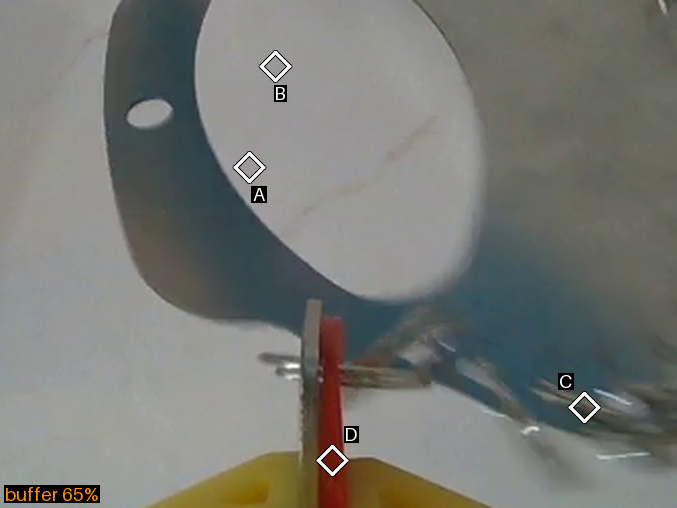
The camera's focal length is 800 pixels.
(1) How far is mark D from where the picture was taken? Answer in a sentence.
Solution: I'd say 7.8 centimetres.
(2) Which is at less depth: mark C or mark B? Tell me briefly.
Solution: Mark C, by the look of it.
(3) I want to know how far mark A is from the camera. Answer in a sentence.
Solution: It's roughly 26.1 centimetres from the lens.
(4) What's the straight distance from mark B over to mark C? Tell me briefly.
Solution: Best guess: 14.6 centimetres.
